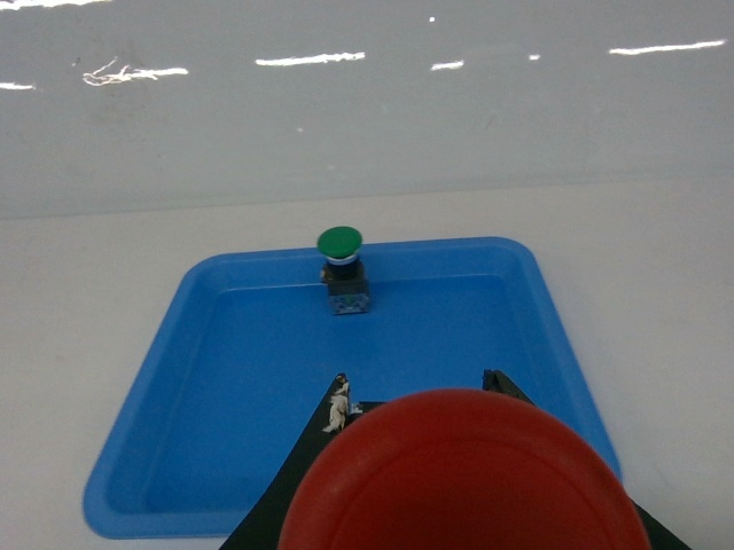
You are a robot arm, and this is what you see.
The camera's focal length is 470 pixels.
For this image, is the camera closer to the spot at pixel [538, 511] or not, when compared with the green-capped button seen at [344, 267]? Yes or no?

yes

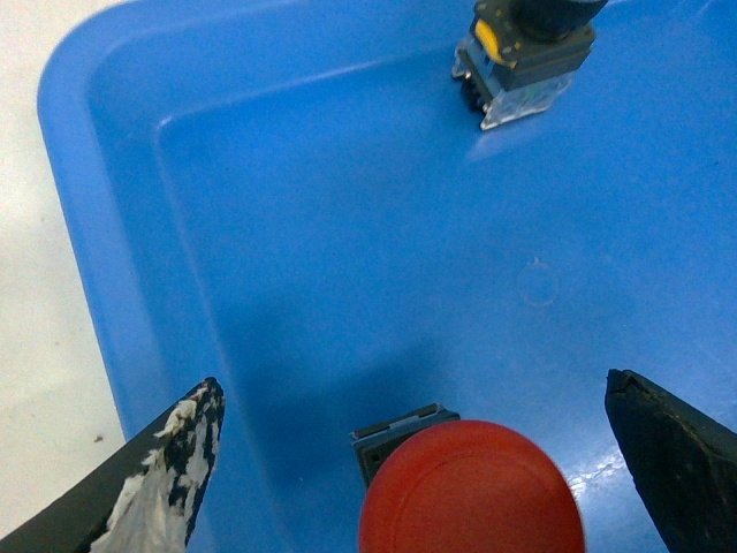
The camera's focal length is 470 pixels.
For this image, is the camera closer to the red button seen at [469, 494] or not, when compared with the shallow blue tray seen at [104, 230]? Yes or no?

yes

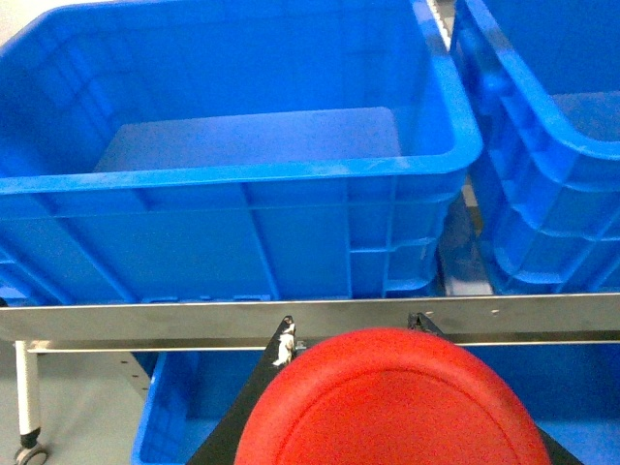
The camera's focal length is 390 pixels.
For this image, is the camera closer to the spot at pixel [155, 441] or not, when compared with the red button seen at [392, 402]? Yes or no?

no

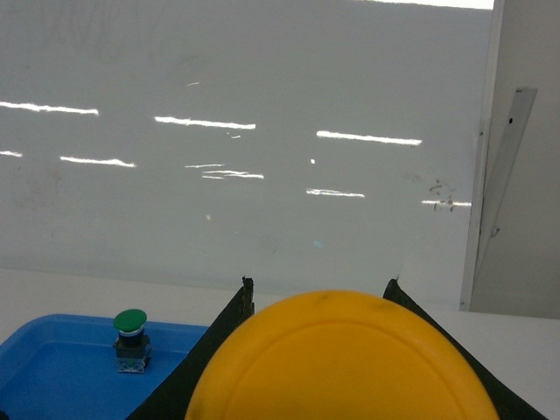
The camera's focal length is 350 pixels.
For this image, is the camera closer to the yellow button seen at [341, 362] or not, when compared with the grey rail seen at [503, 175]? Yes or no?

yes

